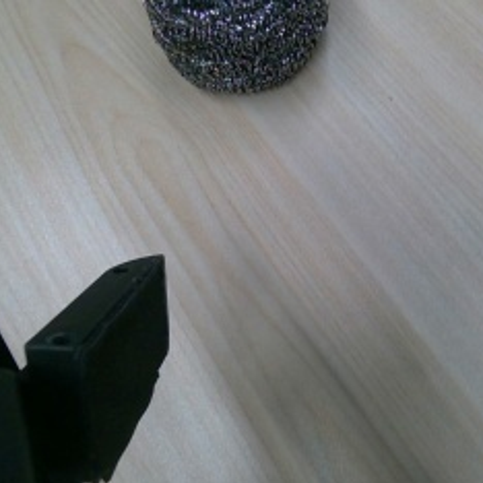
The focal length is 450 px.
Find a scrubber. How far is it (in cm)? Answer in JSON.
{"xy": [238, 34], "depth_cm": 12.8}
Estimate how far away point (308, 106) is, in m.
0.15
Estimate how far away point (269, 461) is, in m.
0.13
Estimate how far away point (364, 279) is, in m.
0.14
